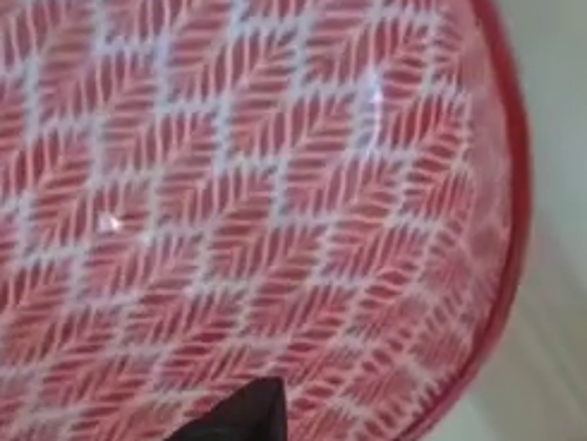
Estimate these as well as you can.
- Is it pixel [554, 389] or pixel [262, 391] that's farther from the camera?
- Pixel [554, 389]
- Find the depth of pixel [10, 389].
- 153 mm
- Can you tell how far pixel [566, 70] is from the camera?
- 146 mm
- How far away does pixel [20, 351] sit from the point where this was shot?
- 154 mm
